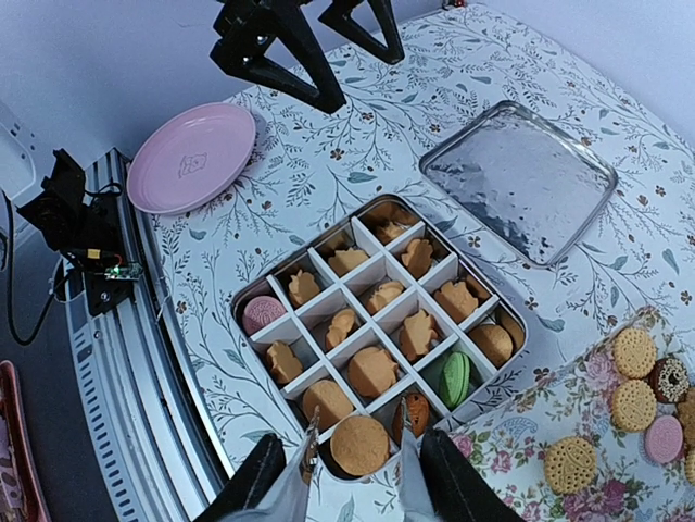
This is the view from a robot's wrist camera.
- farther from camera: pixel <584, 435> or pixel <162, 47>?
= pixel <162, 47>
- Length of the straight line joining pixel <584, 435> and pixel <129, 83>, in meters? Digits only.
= 0.743
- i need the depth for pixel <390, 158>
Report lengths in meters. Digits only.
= 0.420
